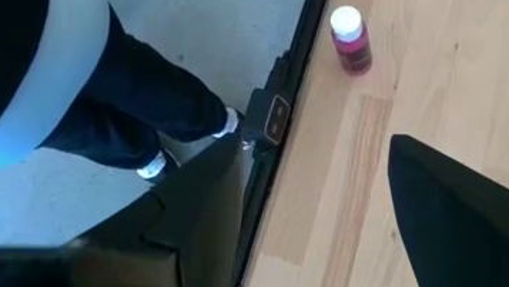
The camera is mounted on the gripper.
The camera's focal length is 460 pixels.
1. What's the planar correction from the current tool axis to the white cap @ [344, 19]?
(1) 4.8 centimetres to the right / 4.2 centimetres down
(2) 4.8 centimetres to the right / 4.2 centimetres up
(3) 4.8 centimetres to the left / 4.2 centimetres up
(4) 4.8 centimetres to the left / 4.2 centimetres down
1
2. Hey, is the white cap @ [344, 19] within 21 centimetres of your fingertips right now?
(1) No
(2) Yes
1
